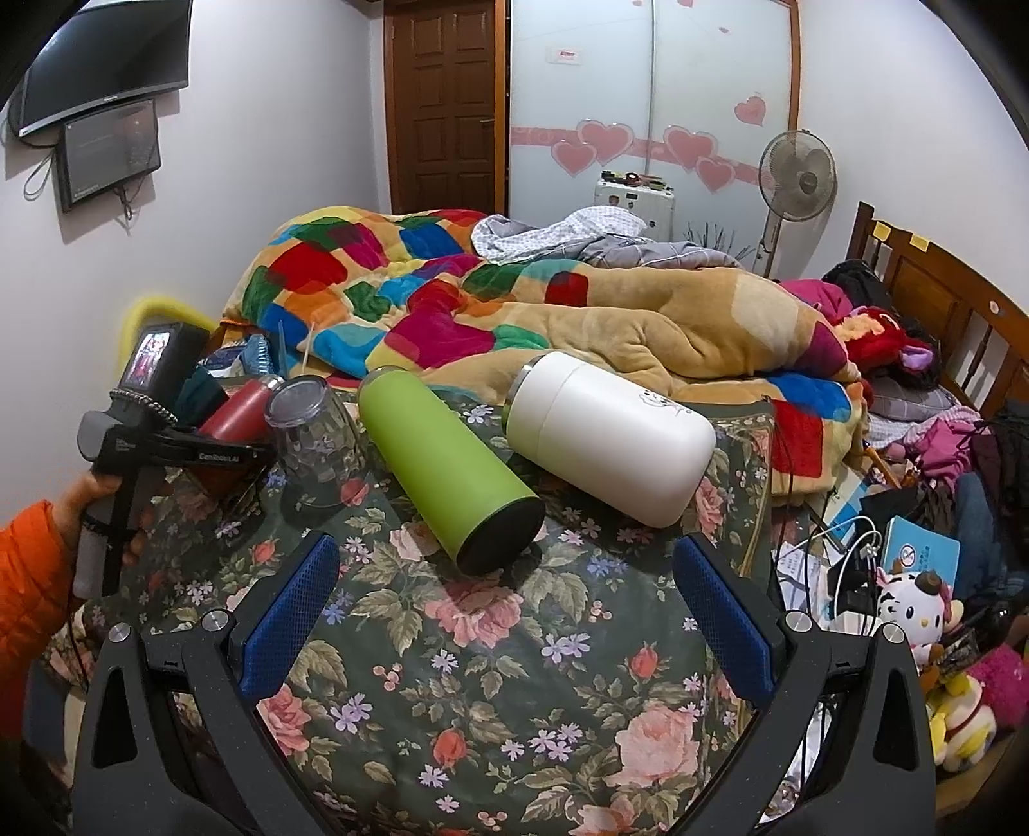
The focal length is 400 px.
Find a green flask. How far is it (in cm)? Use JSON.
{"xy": [451, 470], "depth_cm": 23.7}
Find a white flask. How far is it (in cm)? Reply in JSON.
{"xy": [611, 438], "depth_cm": 23.7}
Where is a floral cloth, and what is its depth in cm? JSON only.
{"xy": [489, 650], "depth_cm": 21.1}
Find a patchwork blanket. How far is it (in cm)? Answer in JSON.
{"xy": [502, 309], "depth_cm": 68.6}
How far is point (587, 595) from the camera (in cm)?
23.5
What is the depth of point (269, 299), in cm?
65.7
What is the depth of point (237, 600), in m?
0.222
